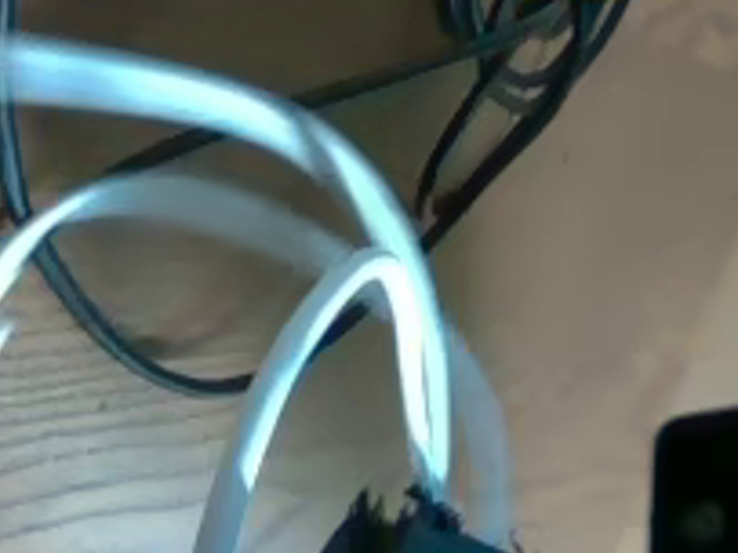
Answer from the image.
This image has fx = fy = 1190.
What's the depth of the spot at pixel column 299, row 150 in this frame? [centimetres]

30.0

How far away does the spot at pixel column 52, row 478 sit from the point where this was shot? [centimetres]

26.5

Distance from camera: which is greater, the spot at pixel column 612, row 194 or the spot at pixel column 16, row 449?

spot at pixel column 612, row 194

Which of these is closer to the viewer: the spot at pixel column 299, row 231 or the spot at pixel column 136, row 150?

spot at pixel column 136, row 150

What's the distance from my viewpoint to the spot at pixel column 634, row 49? [centimetres]

51.1

How far does the spot at pixel column 612, row 194 sit from the spot at pixel column 299, row 231? [centimetres]

27.1

